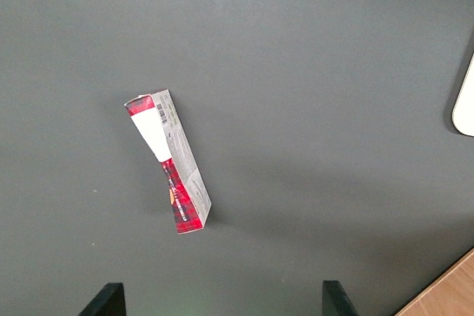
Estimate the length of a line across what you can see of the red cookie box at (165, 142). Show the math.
True size ≈ 21.0 cm
Edges: (145, 94), (201, 228)
Size in the image = √((201 − 145)² + (228 − 94)²) = 145 px
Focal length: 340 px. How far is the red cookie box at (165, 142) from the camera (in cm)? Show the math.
Distance = focal length × true size / size in the image = 340 × 21.0 / 145 = 49.2 cm
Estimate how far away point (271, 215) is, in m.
0.612
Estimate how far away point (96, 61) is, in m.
0.542
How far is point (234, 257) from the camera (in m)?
0.645
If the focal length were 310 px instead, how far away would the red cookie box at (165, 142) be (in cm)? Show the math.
Distance = focal length × true size / size in the image = 310 × 21.0 / 145 = 44.9 cm
